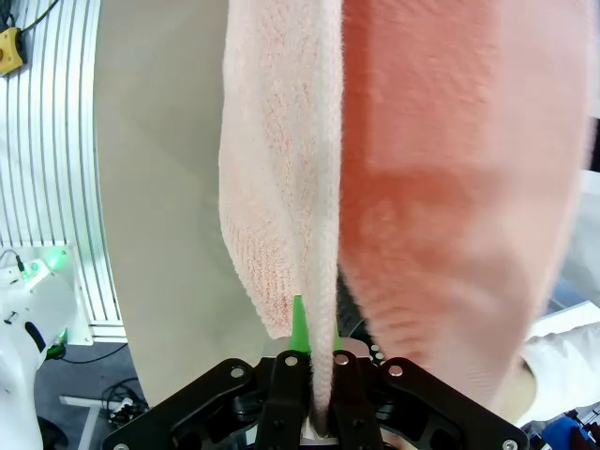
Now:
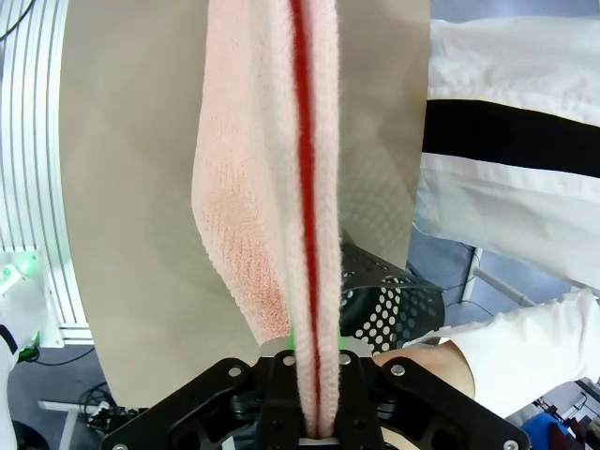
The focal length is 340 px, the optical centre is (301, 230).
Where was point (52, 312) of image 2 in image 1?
[81, 309]
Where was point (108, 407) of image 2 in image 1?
[131, 403]
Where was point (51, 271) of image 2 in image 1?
[81, 267]
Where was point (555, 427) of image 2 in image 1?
[576, 431]
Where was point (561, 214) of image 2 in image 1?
out of view
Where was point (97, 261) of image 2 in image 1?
[135, 257]
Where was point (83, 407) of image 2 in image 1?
[106, 403]
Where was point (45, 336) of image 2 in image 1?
[73, 333]
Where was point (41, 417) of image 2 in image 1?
[63, 413]
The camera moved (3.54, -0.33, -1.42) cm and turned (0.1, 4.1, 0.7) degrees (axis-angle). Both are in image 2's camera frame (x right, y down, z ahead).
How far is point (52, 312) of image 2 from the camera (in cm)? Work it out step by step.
In image 1: (81, 309)
Lens distortion: too large to triangulate
Depth by eye ≈ 58.7 cm
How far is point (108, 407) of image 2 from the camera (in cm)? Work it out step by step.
In image 1: (131, 403)
Lens distortion: too large to triangulate
Depth by eye ≈ 152.4 cm
